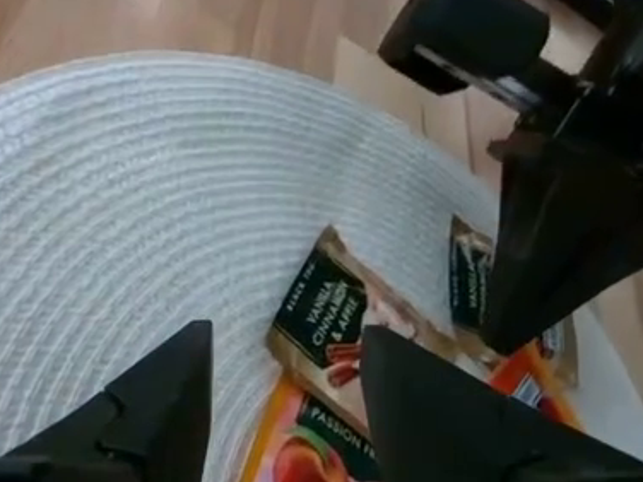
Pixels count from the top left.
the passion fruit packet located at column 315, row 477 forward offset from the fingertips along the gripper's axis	4 cm
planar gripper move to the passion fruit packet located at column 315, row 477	right: 1 cm, down: 7 cm
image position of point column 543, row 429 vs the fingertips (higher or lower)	lower
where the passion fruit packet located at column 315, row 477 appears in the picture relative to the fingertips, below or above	below
